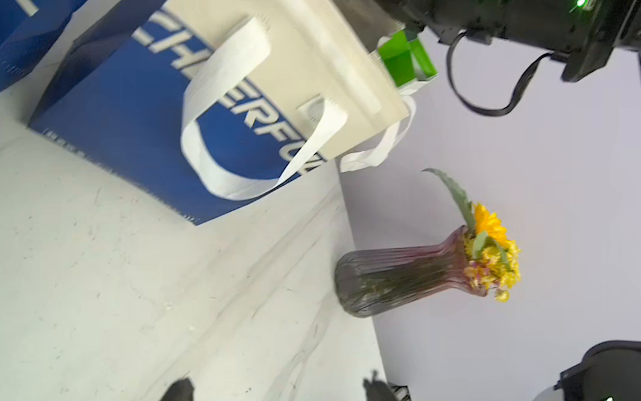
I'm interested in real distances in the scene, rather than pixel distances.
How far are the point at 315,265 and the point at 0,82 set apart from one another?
1.539 feet

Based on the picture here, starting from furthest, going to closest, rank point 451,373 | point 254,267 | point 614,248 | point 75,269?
point 451,373 > point 614,248 > point 254,267 > point 75,269

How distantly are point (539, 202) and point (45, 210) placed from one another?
682mm

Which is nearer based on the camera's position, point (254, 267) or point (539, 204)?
point (254, 267)

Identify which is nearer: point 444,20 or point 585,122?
point 444,20

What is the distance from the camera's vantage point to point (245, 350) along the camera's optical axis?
0.495 metres

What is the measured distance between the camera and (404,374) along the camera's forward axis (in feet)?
2.668

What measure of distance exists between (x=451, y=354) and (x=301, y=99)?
62.8 centimetres

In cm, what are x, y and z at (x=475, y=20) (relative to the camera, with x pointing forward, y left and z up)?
(28.5, -10.5, 11.8)

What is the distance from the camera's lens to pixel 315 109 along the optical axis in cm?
29.0

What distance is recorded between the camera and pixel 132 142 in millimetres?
337

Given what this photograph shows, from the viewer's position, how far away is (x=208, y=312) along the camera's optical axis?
0.463 metres

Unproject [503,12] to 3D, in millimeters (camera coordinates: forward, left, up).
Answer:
(272, -118, 116)

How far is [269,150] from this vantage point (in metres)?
0.321

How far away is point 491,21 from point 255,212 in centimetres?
38.3

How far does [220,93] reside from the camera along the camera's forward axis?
0.837 feet

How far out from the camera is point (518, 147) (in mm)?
698

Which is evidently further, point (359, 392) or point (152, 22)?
point (359, 392)

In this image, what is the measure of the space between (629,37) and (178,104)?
0.285 metres

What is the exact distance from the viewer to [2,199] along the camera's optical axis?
31.5 cm

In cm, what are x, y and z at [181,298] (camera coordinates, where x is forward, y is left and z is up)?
(43.7, 15.3, -9.9)

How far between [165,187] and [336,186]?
0.436 metres

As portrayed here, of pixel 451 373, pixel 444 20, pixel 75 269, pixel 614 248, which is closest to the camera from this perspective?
pixel 444 20
